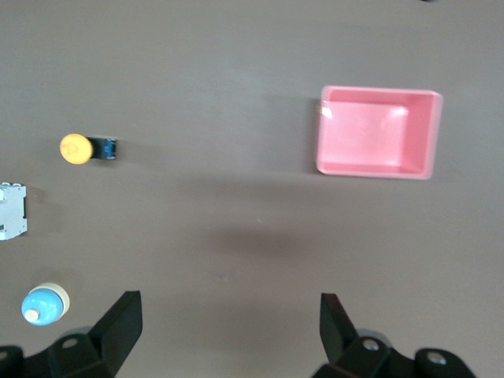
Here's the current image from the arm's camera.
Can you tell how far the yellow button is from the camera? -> 38.4 cm
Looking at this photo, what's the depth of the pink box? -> 45.4 cm
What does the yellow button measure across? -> 4.0 cm
